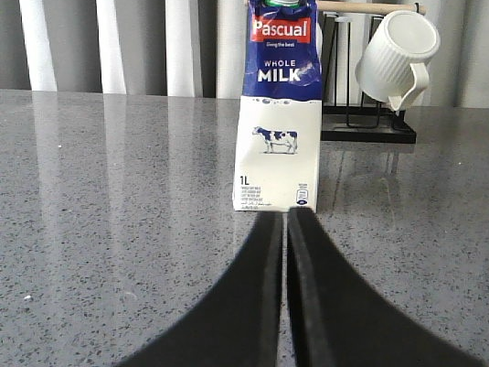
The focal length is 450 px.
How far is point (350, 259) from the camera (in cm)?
34.4
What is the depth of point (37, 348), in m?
0.249
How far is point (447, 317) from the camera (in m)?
0.291
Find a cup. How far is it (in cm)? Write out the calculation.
Location: (390, 70)
Edge pixels: (377, 100), (424, 18)
Apparent size = √((424 − 377)² + (100 − 18)²) = 95 px
Actual size ≈ 11.7 cm
Distance = focal length × actual size / apparent size = 450 × 11.7 / 95 = 55.4 cm
